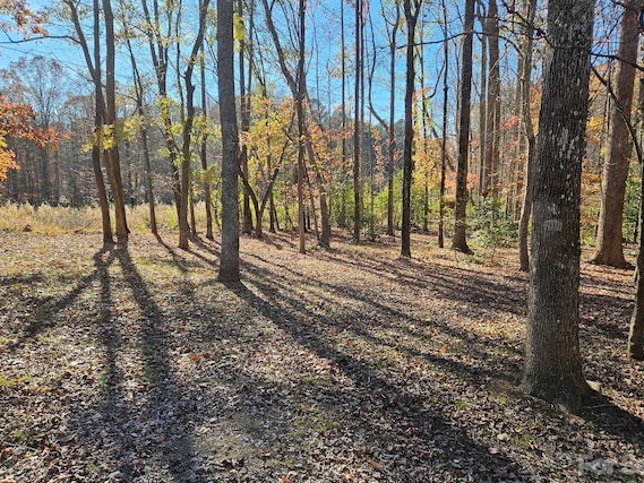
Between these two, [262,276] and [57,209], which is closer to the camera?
[262,276]

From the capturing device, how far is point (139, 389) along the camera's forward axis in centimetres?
360

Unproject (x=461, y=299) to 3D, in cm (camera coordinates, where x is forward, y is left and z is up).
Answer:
(685, -258, -107)

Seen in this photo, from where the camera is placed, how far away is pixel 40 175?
3893 cm

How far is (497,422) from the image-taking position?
3.07 meters

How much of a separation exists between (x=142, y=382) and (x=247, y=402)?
1130 mm

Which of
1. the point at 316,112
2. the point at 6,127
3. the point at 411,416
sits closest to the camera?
the point at 411,416

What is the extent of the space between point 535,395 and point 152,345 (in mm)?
4204

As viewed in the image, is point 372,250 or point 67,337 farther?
point 372,250

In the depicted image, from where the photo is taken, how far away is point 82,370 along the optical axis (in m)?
3.88

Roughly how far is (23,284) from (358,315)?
5.60 meters

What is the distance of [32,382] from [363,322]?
154 inches

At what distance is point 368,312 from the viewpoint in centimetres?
610

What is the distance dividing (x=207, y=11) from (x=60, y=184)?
134 ft

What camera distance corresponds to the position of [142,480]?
244 cm

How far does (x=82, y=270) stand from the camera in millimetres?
7670

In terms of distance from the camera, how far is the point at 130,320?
17.6 feet

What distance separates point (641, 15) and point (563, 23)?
0.82 metres

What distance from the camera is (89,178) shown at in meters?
36.5

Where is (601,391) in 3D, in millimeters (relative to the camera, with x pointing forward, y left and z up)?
(3331, -2554, -1374)

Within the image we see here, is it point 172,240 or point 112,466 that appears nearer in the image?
point 112,466

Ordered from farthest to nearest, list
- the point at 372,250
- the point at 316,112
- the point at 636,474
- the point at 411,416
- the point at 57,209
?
the point at 316,112, the point at 57,209, the point at 372,250, the point at 411,416, the point at 636,474

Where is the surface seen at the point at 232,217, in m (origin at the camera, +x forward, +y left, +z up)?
(7.45, 1.75, 0.47)
